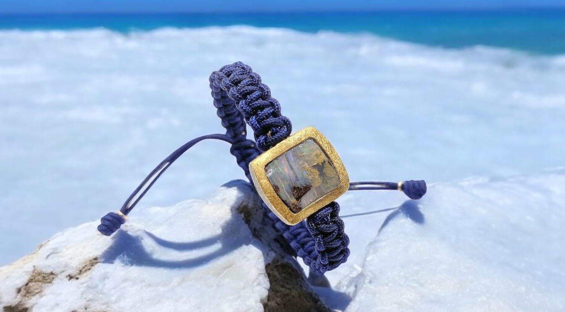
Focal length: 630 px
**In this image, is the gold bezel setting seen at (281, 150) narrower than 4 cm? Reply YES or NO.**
YES

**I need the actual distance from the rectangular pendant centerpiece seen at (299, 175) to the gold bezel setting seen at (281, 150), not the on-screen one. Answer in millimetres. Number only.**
9

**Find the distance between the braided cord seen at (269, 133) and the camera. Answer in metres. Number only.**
0.174

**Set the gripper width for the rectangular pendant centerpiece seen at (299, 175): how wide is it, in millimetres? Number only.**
24

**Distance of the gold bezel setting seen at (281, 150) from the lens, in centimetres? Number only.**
17.2

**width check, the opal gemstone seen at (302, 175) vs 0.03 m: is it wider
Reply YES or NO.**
NO

